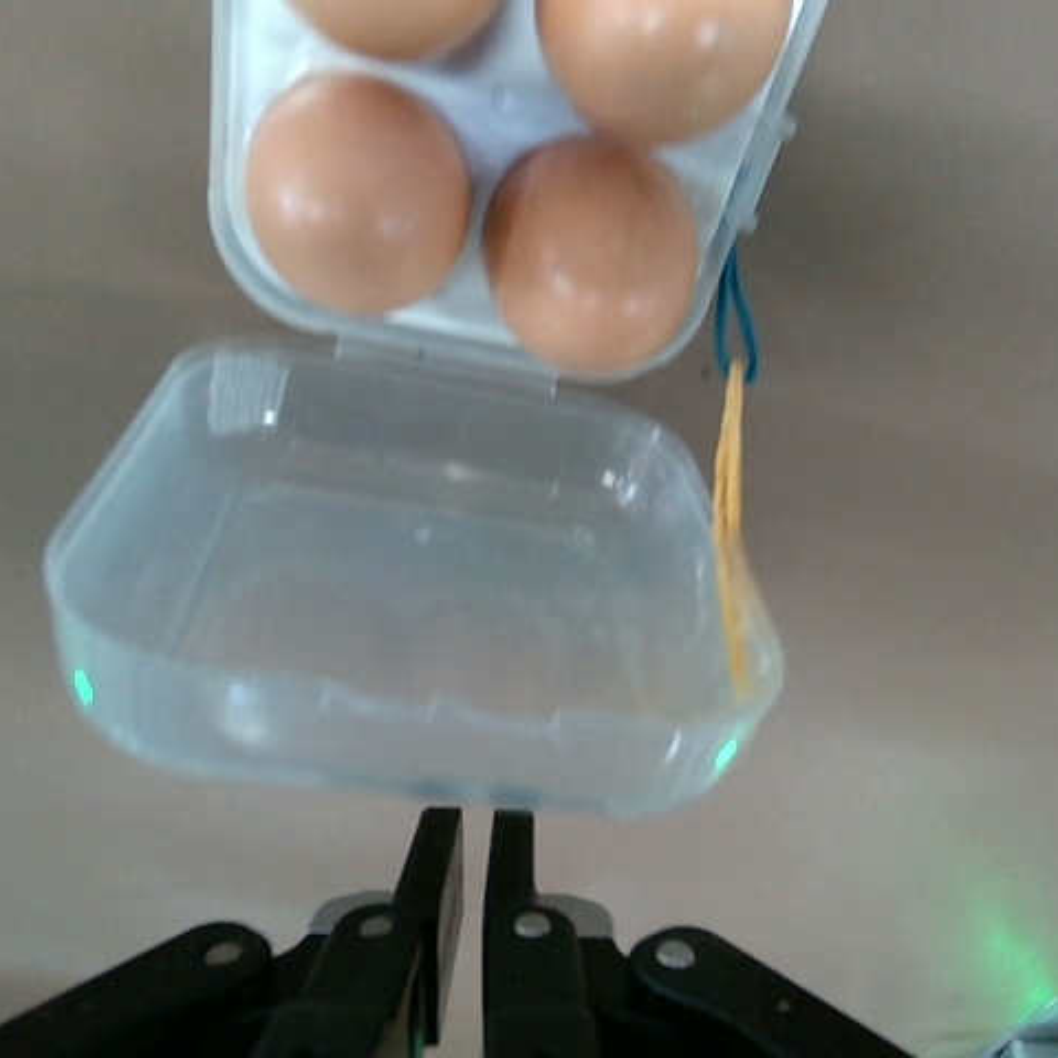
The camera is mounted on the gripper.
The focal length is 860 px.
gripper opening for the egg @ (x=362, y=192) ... 4.1 cm
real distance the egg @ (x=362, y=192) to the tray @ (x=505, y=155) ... 3.0 cm
